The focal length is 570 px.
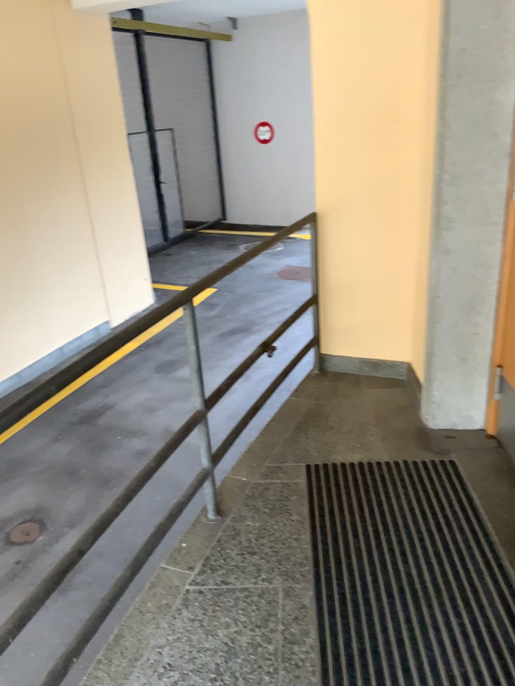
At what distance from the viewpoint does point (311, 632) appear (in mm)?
1716

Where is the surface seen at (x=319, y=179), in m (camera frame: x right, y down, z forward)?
(0.33, -0.82, 2.98)

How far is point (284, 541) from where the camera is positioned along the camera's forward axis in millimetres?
2078

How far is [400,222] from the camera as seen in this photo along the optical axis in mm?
2916

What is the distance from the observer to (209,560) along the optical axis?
2.02 meters

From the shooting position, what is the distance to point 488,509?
215 cm

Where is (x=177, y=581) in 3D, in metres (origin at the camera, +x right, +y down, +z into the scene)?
(-0.27, 0.84, 1.94)

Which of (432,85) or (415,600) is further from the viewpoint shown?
(432,85)

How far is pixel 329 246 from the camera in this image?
3090 millimetres

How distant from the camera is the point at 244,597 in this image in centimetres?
185

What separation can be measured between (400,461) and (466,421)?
1.35ft

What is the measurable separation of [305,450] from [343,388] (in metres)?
0.66

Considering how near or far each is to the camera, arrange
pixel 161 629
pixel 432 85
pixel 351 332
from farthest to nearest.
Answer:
pixel 351 332, pixel 432 85, pixel 161 629

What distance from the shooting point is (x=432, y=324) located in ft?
8.44

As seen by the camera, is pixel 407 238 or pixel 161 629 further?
pixel 407 238

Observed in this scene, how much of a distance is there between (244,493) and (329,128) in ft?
5.96

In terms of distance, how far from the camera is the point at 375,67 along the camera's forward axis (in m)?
2.69

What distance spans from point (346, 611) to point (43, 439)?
3.41 meters

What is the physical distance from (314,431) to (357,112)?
5.17 ft

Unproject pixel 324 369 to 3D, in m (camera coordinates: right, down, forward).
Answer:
(0.40, 0.20, 3.36)

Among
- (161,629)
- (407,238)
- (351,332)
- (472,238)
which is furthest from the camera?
(351,332)

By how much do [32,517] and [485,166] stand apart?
10.9ft

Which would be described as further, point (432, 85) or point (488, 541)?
point (432, 85)
